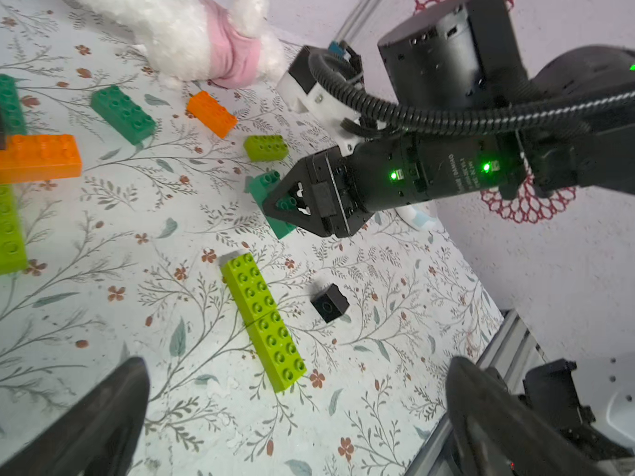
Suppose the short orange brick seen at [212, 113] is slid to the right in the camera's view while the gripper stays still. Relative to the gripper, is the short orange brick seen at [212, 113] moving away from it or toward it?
toward it
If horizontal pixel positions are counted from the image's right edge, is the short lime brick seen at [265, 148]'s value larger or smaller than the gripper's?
larger
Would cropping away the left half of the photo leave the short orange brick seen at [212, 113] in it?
no
